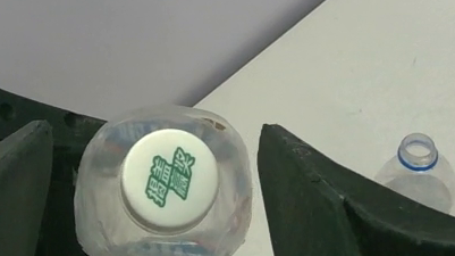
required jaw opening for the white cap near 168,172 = 3cm
